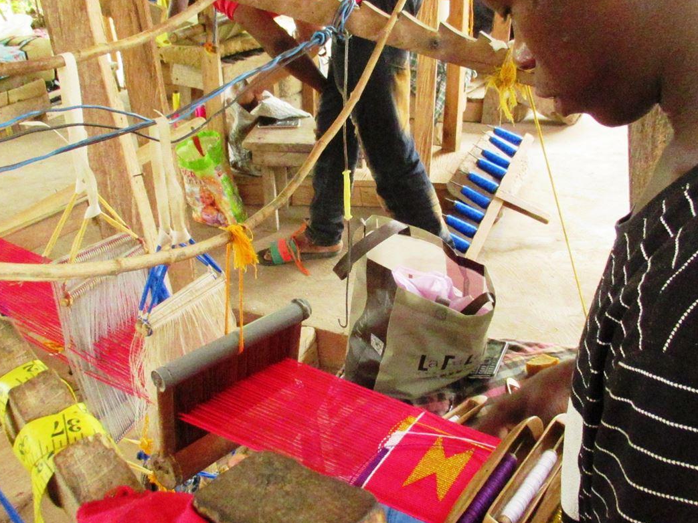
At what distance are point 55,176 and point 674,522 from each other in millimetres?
5325

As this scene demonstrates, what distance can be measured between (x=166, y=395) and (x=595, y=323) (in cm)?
81

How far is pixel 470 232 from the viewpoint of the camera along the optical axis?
358 cm

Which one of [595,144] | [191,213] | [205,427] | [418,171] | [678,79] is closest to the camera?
[678,79]

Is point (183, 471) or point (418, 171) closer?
point (183, 471)

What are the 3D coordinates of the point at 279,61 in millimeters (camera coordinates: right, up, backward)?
(-175, 504, -1591)

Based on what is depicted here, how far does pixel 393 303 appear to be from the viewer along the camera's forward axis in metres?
2.03

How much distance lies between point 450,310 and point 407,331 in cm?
15

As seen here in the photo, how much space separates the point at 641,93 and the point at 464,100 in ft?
12.3

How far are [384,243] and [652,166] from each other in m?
0.95

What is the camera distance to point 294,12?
1.72 metres

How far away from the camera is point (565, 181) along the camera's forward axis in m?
4.62

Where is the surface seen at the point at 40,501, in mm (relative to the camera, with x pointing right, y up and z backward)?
(-320, -248, -674)

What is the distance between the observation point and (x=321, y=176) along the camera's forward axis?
336cm

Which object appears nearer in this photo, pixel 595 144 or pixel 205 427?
pixel 205 427

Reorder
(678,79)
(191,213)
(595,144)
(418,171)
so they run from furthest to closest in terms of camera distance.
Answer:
(595,144)
(191,213)
(418,171)
(678,79)

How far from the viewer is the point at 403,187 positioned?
312cm

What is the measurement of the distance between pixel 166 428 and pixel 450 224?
8.44 ft

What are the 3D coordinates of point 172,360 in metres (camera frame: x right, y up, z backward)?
(-0.35, -0.20, -1.30)

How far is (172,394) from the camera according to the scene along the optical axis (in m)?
1.25

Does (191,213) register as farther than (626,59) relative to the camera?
Yes

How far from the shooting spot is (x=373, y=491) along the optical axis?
4.29 ft

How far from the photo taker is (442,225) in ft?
10.8
